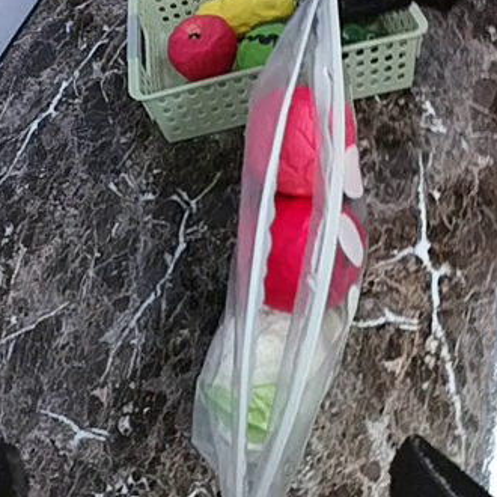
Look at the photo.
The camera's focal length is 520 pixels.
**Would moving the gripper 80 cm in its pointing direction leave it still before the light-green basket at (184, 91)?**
no

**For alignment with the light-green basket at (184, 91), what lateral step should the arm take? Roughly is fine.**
That's 0.02 m to the left.

